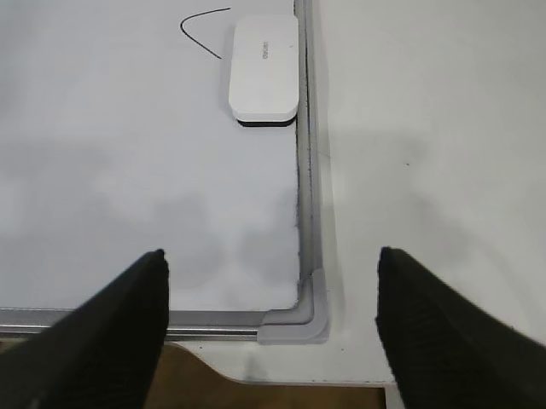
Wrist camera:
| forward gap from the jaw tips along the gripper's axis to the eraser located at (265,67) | 0.297 m |
